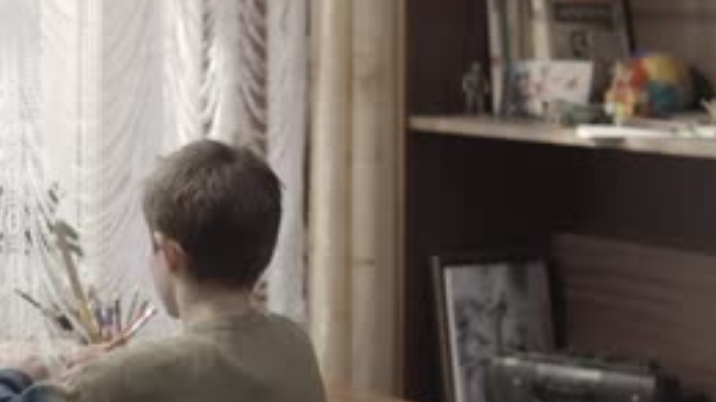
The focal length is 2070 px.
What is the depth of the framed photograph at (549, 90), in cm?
332.2
